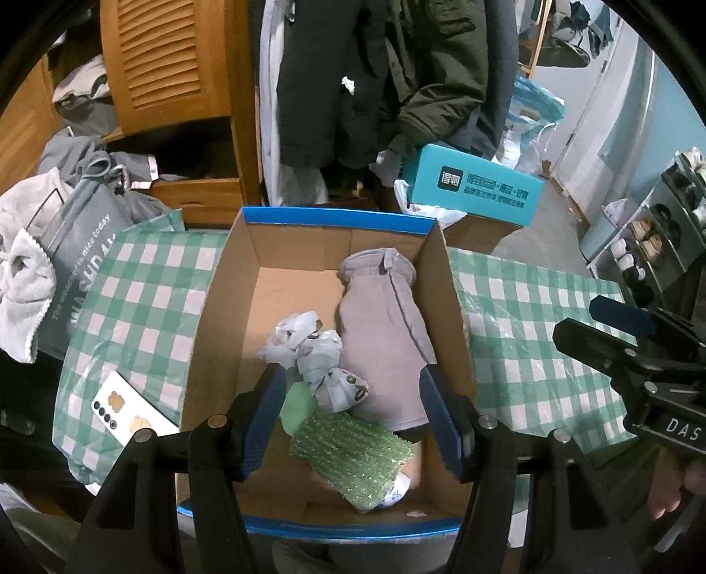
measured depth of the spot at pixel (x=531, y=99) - 0.393 metres.
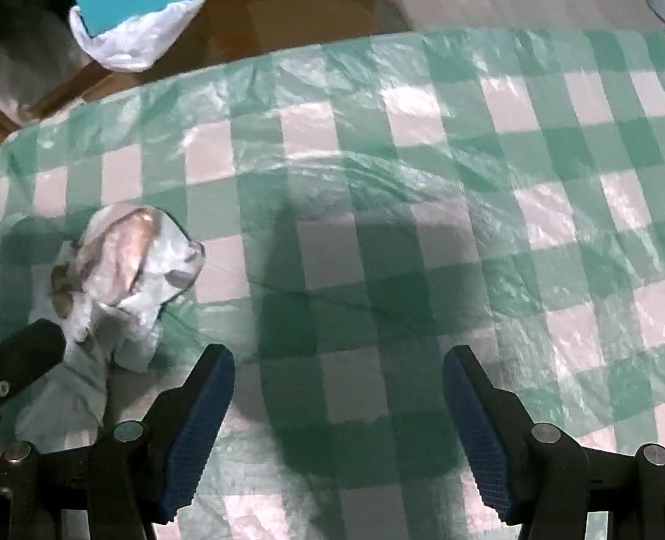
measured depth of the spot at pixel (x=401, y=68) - 0.212 metres.
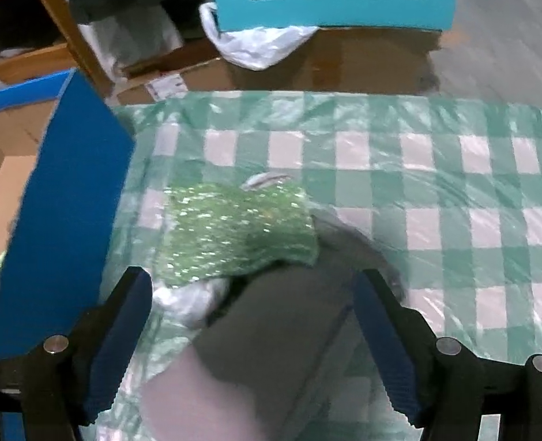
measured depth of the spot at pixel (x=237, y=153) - 0.316 metres.
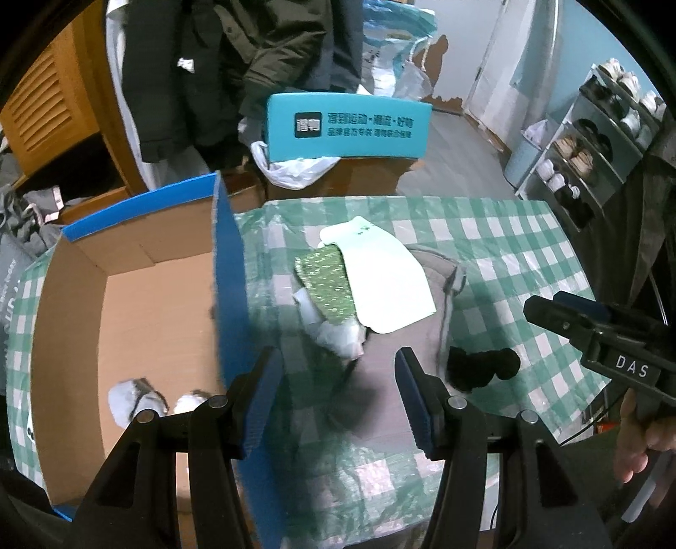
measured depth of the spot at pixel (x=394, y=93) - 0.440 metres.
